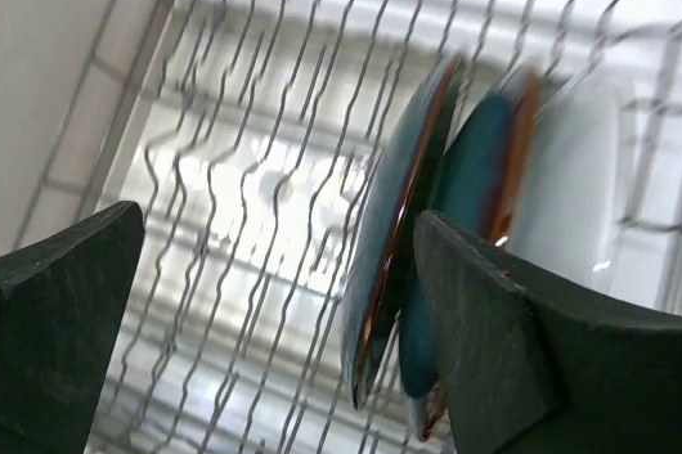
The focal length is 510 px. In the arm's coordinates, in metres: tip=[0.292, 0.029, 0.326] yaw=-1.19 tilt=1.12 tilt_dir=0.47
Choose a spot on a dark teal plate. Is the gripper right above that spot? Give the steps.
Dark teal plate: pixel (403, 180)
Going straight down, the gripper lands at: (348, 257)
Error right in the image: about 0.040 m
Error up in the image: about 0.025 m
Image right, in the arm's axes = (cos(yaw), sin(yaw)) = (cos(-1.19), sin(-1.19)) = (0.372, -0.928)
Image up, in the arm's axes = (-sin(yaw), cos(yaw)) = (0.928, 0.372)
Move = error right * image right + error up * image up = 0.040 * (0.372, -0.928) + 0.025 * (0.928, 0.372) = (0.038, -0.028) m
Target = tip + move = (0.292, 0.029) + (0.038, -0.028) = (0.330, 0.001) m
Length of the move = sqrt(0.038^2 + (-0.028)^2) = 0.047 m
Lined up (within 0.02 m)? 0.047 >= 0.02, so no
